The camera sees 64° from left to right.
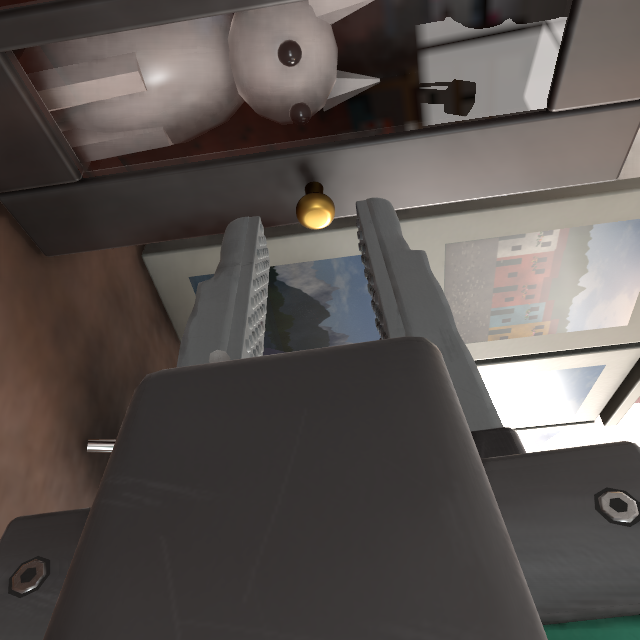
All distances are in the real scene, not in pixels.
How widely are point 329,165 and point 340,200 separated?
0.017 m

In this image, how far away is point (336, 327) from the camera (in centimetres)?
35.1

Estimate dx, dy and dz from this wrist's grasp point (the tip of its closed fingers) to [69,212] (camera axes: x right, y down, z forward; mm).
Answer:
(-92, -12, 27)

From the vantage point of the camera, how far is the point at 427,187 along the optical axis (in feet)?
0.632

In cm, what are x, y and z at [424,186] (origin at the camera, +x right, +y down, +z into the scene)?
(3.9, -5.0, 19.2)

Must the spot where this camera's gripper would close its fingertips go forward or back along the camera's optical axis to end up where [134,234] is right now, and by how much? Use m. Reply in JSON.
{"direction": "forward", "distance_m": 0.038}

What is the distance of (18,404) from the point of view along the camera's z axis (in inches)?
7.43

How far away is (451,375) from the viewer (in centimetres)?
9.0

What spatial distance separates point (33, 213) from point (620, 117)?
0.697 feet

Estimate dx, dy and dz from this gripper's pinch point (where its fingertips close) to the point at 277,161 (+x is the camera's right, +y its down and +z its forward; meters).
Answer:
(-0.012, -0.027, 0.014)

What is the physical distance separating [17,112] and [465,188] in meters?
0.155

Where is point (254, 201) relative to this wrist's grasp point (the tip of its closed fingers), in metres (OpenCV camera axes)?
(-0.022, -0.016, 0.028)

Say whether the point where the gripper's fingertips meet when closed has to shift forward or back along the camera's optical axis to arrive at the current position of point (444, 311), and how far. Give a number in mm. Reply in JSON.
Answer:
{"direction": "back", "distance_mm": 60}

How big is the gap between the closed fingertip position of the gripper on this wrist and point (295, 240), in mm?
139

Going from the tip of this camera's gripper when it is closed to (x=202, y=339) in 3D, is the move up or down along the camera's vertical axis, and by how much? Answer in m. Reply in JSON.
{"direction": "down", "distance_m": 0.033}

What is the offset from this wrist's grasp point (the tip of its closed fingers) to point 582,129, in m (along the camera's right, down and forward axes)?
(0.093, -0.037, 0.010)

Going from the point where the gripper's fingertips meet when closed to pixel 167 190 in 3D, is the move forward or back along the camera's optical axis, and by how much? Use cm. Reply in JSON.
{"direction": "forward", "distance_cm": 2.1}

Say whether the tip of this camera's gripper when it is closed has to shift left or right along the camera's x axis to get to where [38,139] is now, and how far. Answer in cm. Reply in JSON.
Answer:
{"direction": "left", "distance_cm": 9.0}

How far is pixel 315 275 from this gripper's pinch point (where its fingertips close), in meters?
0.155

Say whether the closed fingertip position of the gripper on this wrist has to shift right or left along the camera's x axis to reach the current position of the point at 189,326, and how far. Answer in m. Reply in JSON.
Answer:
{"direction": "left", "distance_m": 0.027}
